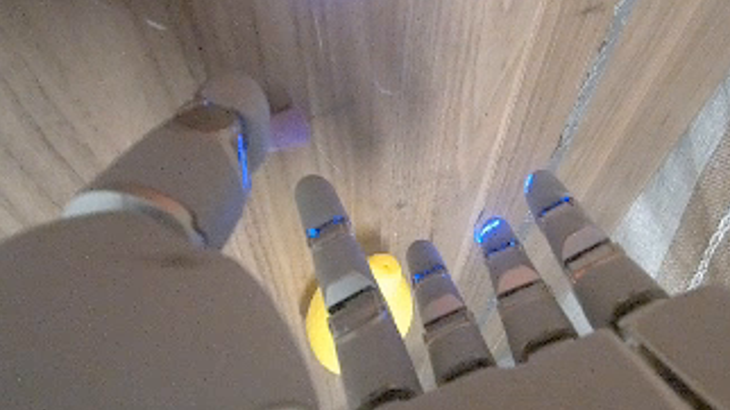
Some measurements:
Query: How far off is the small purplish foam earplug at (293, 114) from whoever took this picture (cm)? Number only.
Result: 19.9
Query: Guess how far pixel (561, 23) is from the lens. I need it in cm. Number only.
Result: 25.2
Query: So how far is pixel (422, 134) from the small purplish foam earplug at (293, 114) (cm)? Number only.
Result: 8.0
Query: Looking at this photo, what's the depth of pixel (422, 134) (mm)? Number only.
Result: 258
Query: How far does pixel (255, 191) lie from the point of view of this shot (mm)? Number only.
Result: 222
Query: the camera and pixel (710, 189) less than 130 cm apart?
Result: yes
